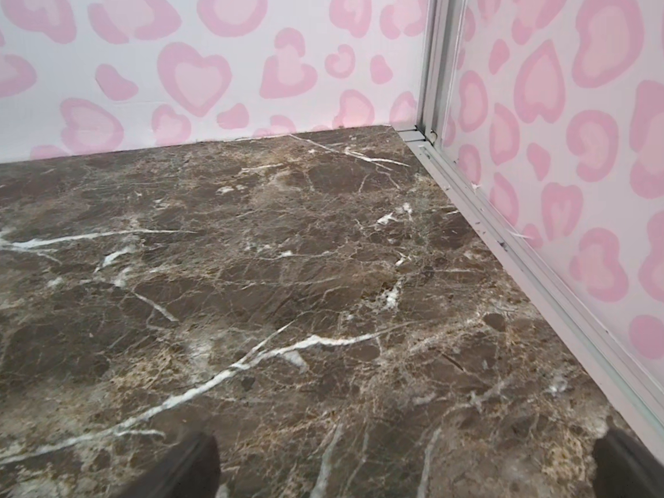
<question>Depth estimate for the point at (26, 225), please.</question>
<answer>14.4 inches, roughly.</answer>
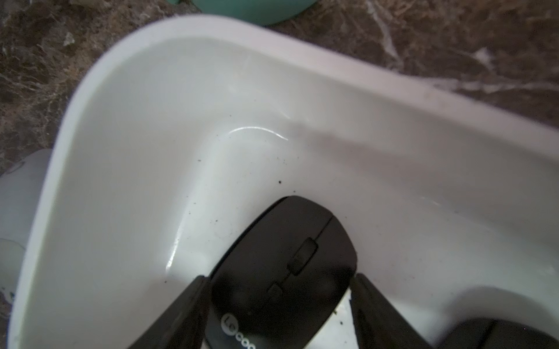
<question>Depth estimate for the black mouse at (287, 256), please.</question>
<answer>3.7 inches, roughly.</answer>
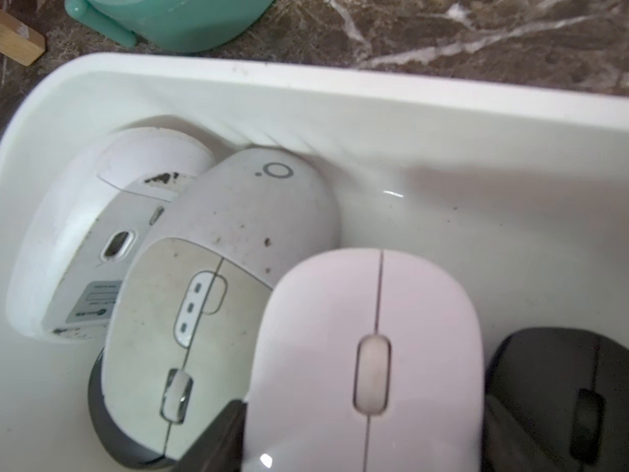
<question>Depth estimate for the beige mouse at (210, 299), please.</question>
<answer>4.4 inches, roughly.</answer>
